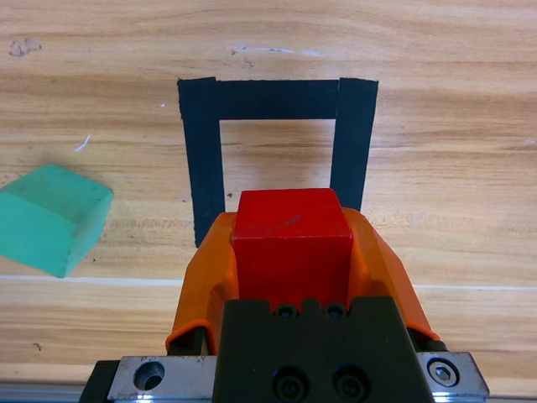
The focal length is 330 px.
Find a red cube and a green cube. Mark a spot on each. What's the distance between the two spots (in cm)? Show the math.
Red cube: pixel (291, 243), depth ≈ 11.3 cm
Green cube: pixel (50, 217), depth ≈ 16.3 cm
Gap across the image ≈ 11.6 cm
Depth gap = 16.3 - 11.3 = 5.0 cm
Distance = sqrt(gap across the image^2 + depth gap^2) = sqrt(11.6^2 + 5.0^2) = 12.6 cm
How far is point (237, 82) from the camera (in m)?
0.170
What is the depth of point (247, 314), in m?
0.077
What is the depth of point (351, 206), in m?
0.199
